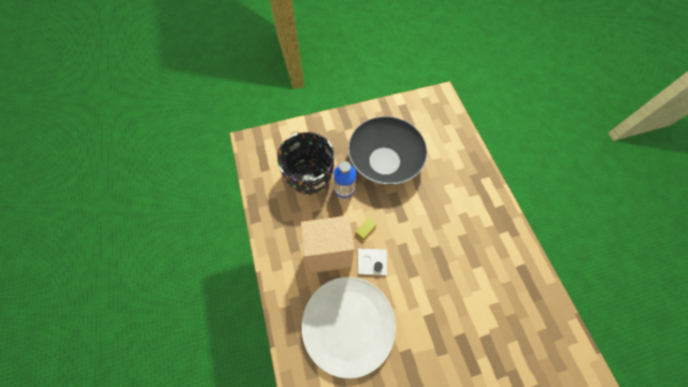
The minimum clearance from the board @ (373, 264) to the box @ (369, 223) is 3 cm.
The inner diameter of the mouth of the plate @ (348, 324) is 23 cm.
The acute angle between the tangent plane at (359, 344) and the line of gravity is 90°.
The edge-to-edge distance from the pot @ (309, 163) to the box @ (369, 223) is 15 cm.
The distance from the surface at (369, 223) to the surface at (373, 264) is 12 cm.
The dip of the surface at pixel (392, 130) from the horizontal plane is 47°.
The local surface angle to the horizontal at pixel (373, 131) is 47°.
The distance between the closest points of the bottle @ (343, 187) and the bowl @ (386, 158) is 1 cm.
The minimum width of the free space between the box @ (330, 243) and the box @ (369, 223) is 3 cm.
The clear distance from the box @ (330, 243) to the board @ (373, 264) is 2 cm.
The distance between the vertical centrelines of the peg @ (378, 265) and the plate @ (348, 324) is 17 cm.
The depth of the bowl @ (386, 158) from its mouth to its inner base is 7 cm.
